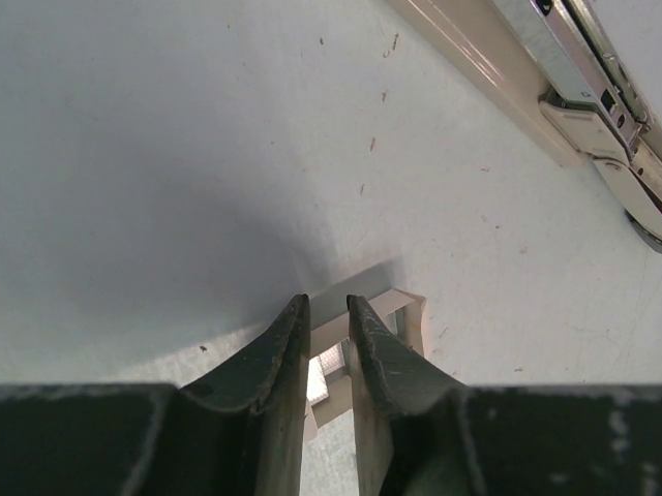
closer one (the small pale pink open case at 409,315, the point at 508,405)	the point at 508,405
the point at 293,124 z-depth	13 cm
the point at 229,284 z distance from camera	14 cm
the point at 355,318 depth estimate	12 cm
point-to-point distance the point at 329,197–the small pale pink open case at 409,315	6 cm
